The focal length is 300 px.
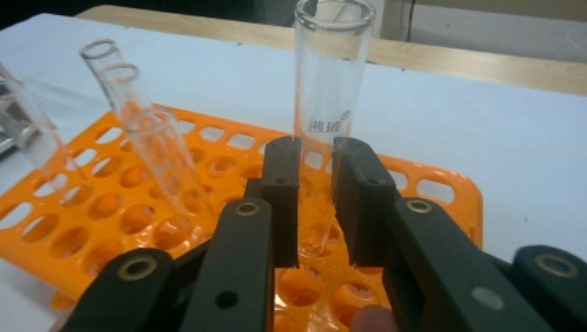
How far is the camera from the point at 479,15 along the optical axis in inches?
72.74

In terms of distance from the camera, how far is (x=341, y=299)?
0.12m

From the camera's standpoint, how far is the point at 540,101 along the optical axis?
0.26 meters

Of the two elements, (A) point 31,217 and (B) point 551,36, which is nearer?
(A) point 31,217

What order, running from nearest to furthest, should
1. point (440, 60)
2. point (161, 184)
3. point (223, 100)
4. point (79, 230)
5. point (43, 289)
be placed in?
point (161, 184), point (79, 230), point (43, 289), point (223, 100), point (440, 60)

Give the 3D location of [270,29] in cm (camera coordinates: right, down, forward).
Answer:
(-3.2, -20.5, 44.7)

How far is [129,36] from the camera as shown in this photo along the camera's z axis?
419 millimetres

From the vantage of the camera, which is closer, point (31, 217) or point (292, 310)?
point (292, 310)

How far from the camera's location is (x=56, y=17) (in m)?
0.49

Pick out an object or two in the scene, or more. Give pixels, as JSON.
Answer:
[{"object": "glass test tube", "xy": [331, 89]}]

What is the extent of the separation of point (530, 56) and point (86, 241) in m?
1.96

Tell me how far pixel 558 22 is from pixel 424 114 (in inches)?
85.38

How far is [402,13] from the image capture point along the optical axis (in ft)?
4.34

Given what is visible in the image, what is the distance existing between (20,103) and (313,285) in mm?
139

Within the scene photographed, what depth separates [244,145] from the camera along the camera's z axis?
190 millimetres

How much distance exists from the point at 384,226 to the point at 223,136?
13.2 centimetres

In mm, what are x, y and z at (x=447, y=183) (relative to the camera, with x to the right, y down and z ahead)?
(79, 8, 151)

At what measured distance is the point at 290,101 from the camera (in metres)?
0.29
